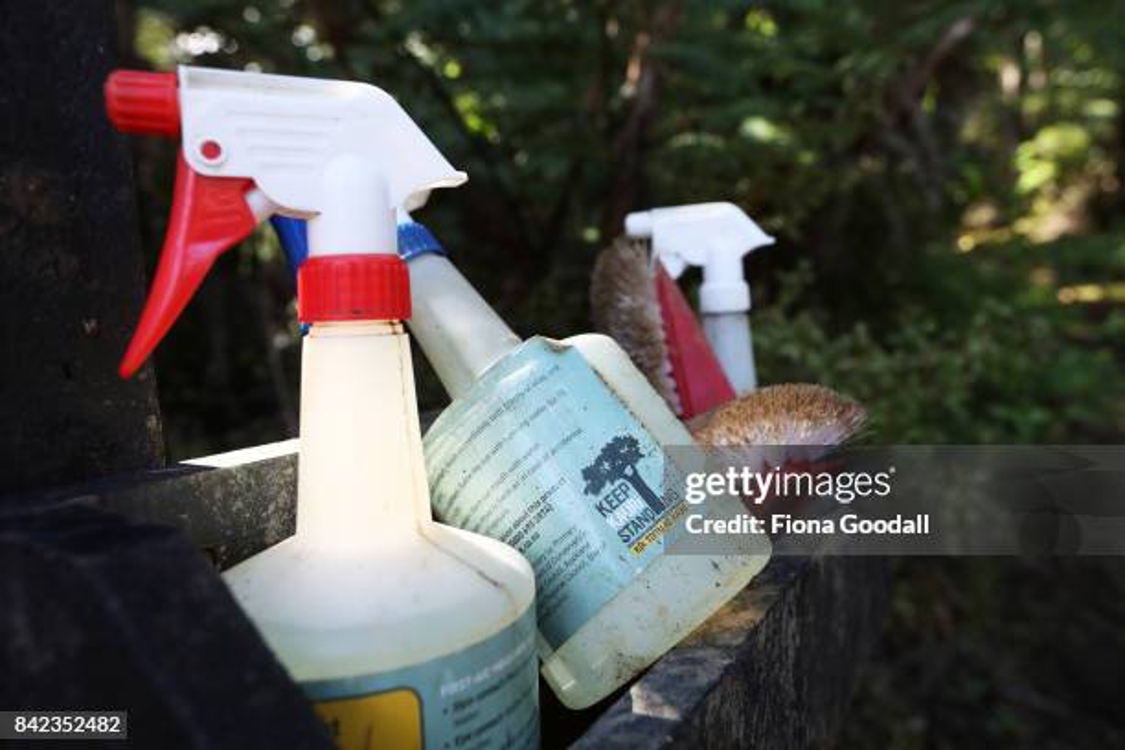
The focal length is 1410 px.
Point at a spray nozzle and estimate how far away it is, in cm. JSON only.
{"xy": [278, 177], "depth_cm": 44.5}
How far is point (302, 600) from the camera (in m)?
0.431
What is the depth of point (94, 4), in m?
0.501
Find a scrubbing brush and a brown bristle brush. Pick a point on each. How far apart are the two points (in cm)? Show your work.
Scrubbing brush: at (657, 328), depth ≈ 65.9 cm
Brown bristle brush: at (633, 311), depth ≈ 66.9 cm
Offset across the image ≈ 1.3 cm
Depth offset = 66.9 − 65.9 = 1.0 cm
Distance = √(offset across the image² + depth offset²) = √(1.3² + 1.0²) = 1.6 cm
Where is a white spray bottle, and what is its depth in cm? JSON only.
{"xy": [565, 482], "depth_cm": 49.5}
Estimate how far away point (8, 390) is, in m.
0.476
